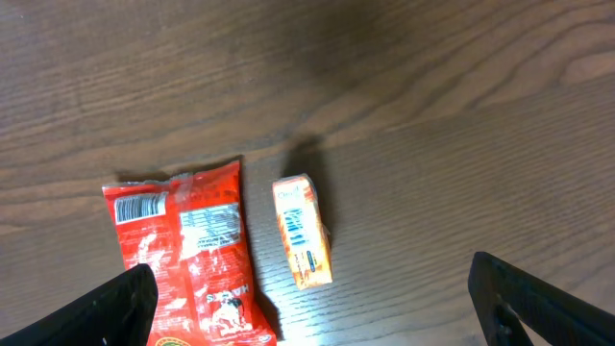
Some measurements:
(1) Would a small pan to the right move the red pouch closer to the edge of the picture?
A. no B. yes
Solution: B
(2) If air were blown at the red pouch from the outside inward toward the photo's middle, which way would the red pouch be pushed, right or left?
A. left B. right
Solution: B
